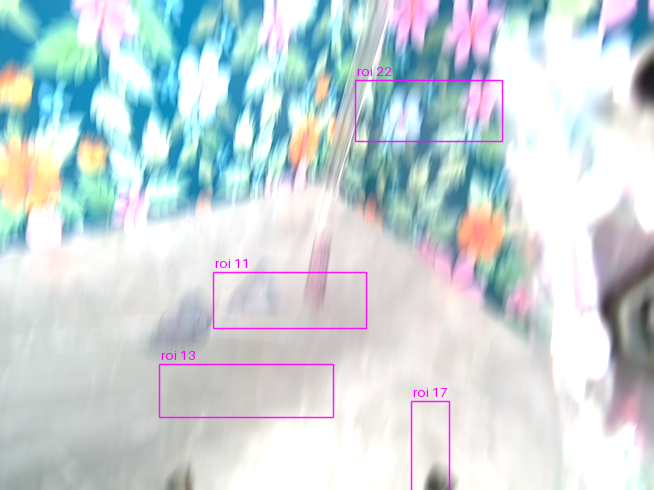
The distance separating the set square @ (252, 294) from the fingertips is 0.42 meters.
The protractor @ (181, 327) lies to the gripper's left.
